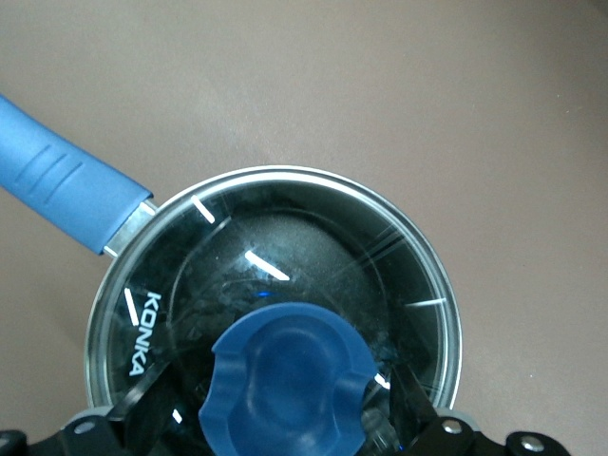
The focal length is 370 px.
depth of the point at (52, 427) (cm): 23.6
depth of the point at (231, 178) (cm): 17.1
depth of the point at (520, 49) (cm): 27.6
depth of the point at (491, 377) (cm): 26.6
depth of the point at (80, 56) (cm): 24.6
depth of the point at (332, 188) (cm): 17.4
